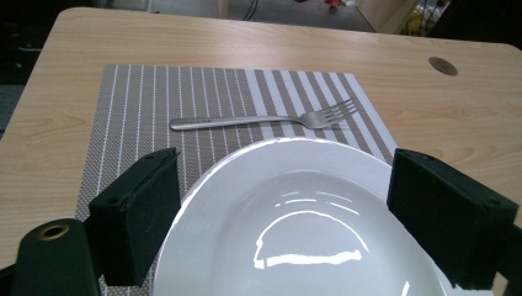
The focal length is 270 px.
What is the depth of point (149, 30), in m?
0.337
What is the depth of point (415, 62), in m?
0.419
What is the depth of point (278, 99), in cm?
30.1
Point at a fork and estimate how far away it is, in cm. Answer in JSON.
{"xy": [315, 120], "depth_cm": 28.8}
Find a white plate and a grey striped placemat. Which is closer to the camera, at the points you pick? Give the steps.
White plate: at (285, 230), depth ≈ 19.9 cm
Grey striped placemat: at (149, 94), depth ≈ 26.8 cm
Comparison: 19.9 < 26.8
Closer: white plate
